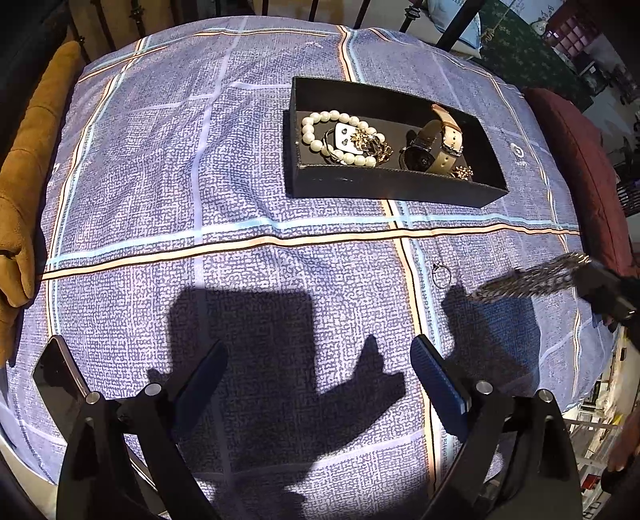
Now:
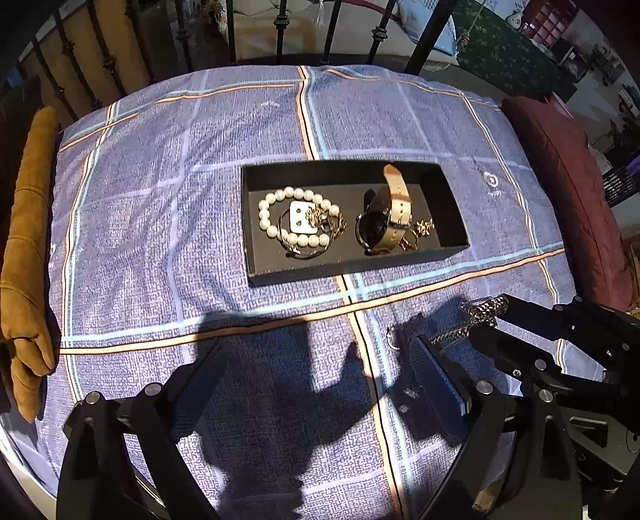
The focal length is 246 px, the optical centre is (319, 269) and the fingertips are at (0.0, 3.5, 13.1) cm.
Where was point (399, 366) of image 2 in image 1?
[442, 306]
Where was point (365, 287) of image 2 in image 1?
[410, 216]
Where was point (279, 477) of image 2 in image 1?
[302, 440]
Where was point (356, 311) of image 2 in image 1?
[401, 237]
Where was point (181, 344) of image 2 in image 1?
[194, 255]
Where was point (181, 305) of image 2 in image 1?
[202, 210]
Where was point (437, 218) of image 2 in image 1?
[474, 168]
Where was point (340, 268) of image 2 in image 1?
[387, 189]
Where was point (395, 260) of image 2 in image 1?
[441, 193]
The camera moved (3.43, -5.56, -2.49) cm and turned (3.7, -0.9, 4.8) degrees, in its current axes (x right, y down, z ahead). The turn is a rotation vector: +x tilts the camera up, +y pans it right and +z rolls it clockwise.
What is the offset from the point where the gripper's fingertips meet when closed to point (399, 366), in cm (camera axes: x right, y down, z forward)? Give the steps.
Same point in image 1: (442, 306)
Lens distortion: too large to triangulate
Depth by eye ≈ 20.1 cm
Right of the camera ≈ 7.2 cm
Down from the camera ≈ 8.7 cm
Offset = (right, down, depth) - fingertips = (7.2, 8.7, 20.1) - (0.0, 3.5, 13.1) = (7.2, 5.2, 7.0) cm
Between the fingers? no
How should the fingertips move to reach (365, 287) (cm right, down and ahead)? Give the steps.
Same point in image 1: (410, 216)
Lens distortion: too large to triangulate
Depth by eye ≈ 22.1 cm
Right of the camera = (x - centre x) · depth / focal length = (365 - 319) · 22.1 / 246 = 4.1 cm
Down from the camera = (y - centre y) · depth / focal length = (287 - 269) · 22.1 / 246 = 1.6 cm
Offset = (right, down, depth) - fingertips = (4.1, 1.6, 22.1) - (0.0, 3.5, 13.1) = (4.1, -1.9, 9.0) cm
Between the fingers? no
